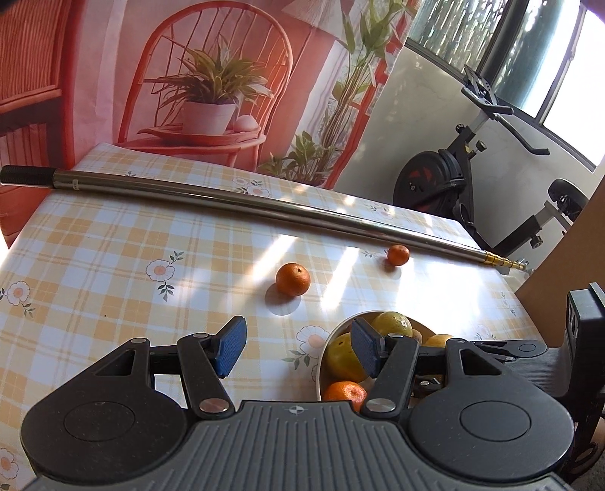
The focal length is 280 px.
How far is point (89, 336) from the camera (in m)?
0.19
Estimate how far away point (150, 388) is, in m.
0.06
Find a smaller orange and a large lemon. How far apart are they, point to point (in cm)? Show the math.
Smaller orange: pixel (293, 278), depth ≈ 29.9 cm
Large lemon: pixel (387, 323), depth ≈ 27.3 cm
Difference in the image plane ≈ 10.6 cm
Depth difference = 29.9 - 27.3 = 2.6 cm
Straight-line distance = √(difference in the image plane² + depth difference²) = √(10.6² + 2.6²) = 10.9 cm
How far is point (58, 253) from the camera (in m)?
0.23
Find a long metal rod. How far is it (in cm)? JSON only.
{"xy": [286, 212], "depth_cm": 40.1}
